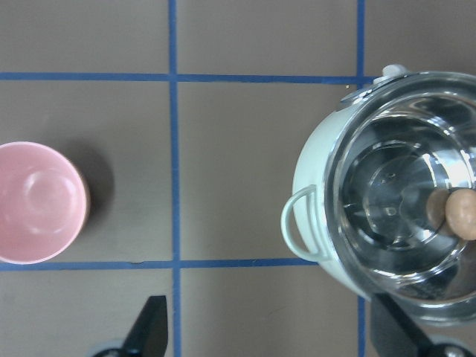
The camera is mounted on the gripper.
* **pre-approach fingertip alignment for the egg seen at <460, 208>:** right 9.4 inches and up 0.0 inches
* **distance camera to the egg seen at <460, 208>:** 15.4 inches
